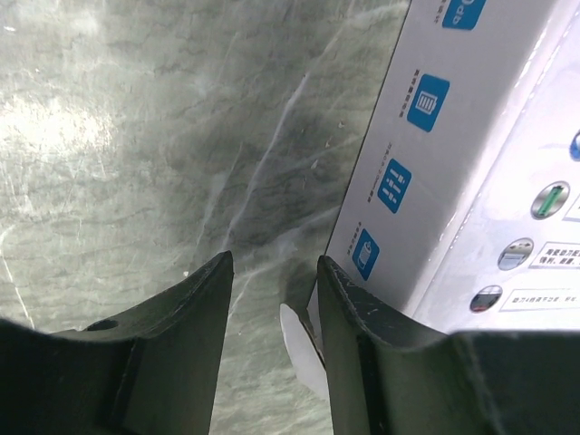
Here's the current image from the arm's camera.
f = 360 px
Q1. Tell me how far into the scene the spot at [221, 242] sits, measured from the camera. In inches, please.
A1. Approx. 6.2 inches

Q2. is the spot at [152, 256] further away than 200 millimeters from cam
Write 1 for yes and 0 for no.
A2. 0

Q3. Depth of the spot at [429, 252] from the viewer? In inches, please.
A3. Approx. 4.2 inches

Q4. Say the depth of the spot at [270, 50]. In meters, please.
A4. Approx. 0.121 meters

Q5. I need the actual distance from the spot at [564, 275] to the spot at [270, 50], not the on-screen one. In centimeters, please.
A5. Approx. 13.6 centimeters

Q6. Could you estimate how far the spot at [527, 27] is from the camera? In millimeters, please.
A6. Approx. 83 millimeters

